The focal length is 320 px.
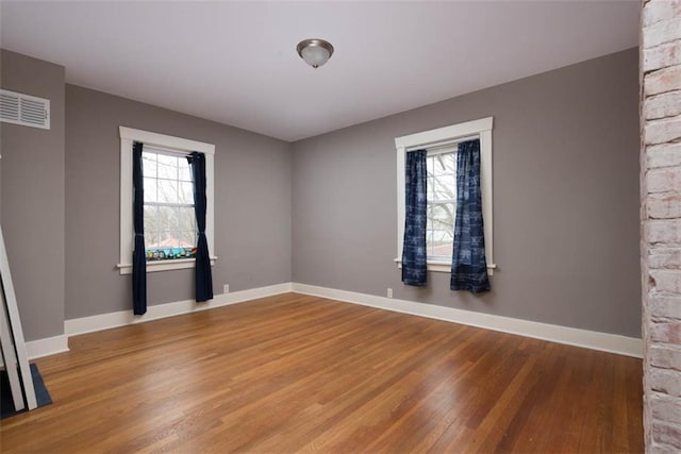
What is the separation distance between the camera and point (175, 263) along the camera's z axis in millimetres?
4172

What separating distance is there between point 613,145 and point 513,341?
2028 mm

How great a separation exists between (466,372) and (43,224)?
12.7ft

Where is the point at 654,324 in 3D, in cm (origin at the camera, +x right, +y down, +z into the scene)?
(105, 33, 106)

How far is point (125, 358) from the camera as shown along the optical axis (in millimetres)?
2738

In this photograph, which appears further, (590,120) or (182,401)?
(590,120)

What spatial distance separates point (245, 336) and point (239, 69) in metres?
2.70

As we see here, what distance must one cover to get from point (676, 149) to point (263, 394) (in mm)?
2392

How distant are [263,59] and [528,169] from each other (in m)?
2.85

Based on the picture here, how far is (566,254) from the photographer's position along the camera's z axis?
10.1 feet

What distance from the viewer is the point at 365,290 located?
4664 mm

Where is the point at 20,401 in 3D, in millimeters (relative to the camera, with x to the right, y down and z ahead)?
(-2000, 1091, 1987)

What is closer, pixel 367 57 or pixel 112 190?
pixel 367 57

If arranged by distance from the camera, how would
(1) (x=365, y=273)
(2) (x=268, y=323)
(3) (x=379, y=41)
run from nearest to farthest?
(3) (x=379, y=41) < (2) (x=268, y=323) < (1) (x=365, y=273)

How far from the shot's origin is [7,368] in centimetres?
199

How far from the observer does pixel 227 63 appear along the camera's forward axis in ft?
9.84

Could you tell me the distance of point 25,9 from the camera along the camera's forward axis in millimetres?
2258

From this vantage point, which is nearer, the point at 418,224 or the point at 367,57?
the point at 367,57

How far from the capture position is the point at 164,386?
2258 millimetres

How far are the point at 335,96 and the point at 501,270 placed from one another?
2.74 m

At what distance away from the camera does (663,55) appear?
105cm

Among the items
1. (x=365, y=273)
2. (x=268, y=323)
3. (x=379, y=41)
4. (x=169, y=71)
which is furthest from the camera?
(x=365, y=273)

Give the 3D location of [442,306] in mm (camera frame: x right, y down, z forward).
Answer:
(1242, 976, 3885)
